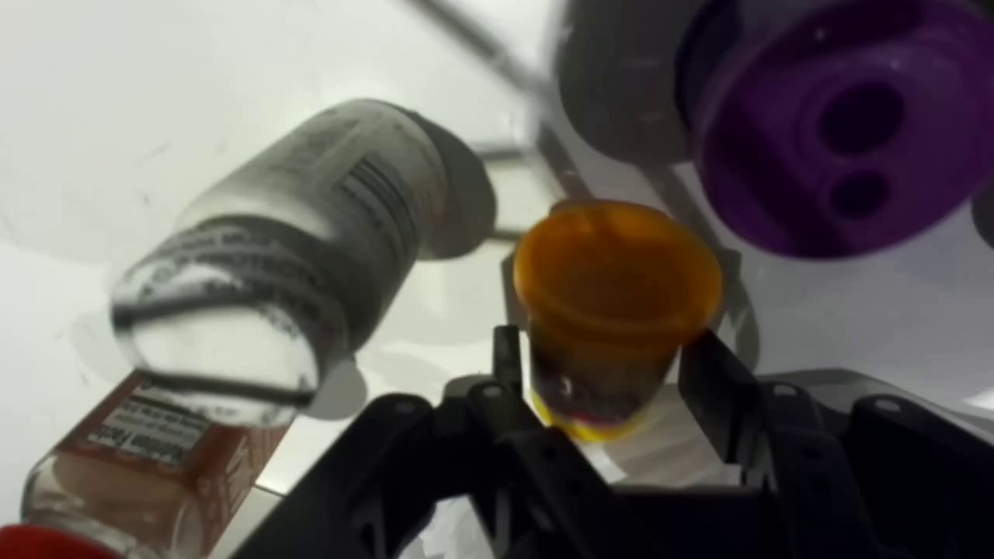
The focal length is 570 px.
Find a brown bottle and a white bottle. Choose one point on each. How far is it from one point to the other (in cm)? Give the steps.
Brown bottle: pixel (140, 486), depth ≈ 14.8 cm
White bottle: pixel (253, 301), depth ≈ 9.2 cm
Difference in the image plane ≈ 7.3 cm
Depth difference = 14.8 − 9.2 = 5.6 cm
Straight-line distance = √(difference in the image plane² + depth difference²) = √(7.3² + 5.6²) = 9.2 cm
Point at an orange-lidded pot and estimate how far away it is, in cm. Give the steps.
Pixel: (616, 269)
Edges: (517, 254), (670, 363)
Span in the image = √((670 − 517)² + (363 − 254)²) = 188 px
Physical span ≈ 4.7 cm
Depth = focal length × physical span / span in the image = 570 × 4.7 / 188 = 14.2 cm
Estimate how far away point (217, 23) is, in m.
0.154
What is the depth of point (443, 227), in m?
0.177
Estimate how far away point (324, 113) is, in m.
0.149
